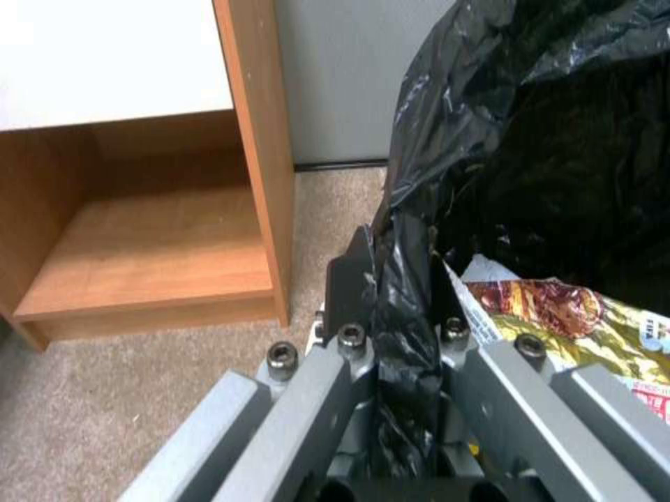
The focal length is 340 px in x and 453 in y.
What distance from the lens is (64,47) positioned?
0.963ft

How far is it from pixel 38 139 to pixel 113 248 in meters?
0.164

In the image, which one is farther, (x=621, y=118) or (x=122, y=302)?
(x=122, y=302)

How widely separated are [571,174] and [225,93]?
0.288 m

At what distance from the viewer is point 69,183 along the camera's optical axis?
56.8 cm

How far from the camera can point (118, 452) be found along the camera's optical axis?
16.68 inches

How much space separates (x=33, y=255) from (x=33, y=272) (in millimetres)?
19

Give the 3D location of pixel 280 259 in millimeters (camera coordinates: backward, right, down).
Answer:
(-476, -75, 6)

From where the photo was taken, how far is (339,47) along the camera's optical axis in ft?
1.989

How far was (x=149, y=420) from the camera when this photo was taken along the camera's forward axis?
446 millimetres

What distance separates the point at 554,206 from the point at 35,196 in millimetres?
653

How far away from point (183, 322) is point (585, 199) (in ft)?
1.658

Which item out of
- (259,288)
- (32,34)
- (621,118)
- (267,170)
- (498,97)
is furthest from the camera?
(259,288)

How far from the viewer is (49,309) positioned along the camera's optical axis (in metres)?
0.468

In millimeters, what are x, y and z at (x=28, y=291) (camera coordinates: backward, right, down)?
(-483, -439, 40)

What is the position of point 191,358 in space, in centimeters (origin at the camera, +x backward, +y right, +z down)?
(-49.6, -20.9, 11.5)

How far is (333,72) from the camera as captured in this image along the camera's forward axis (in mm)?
631

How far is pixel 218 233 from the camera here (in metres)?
0.544

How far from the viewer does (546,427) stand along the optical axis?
0.068 m

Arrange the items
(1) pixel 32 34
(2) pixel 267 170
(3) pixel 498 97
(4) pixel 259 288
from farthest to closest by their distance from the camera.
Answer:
(4) pixel 259 288 > (2) pixel 267 170 > (1) pixel 32 34 > (3) pixel 498 97

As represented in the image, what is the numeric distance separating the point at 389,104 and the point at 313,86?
150mm

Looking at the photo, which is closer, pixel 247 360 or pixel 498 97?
pixel 498 97

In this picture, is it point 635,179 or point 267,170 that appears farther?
point 267,170
